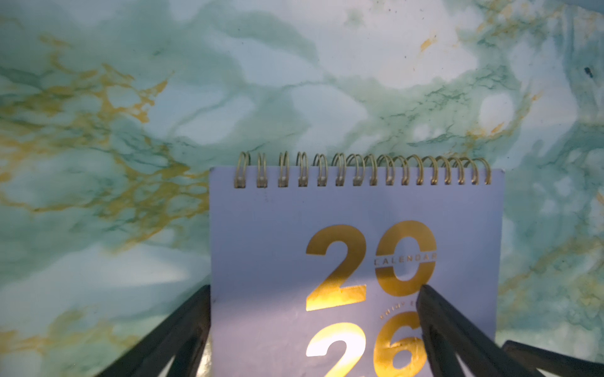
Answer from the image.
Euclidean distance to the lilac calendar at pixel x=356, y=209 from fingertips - 42 millimeters
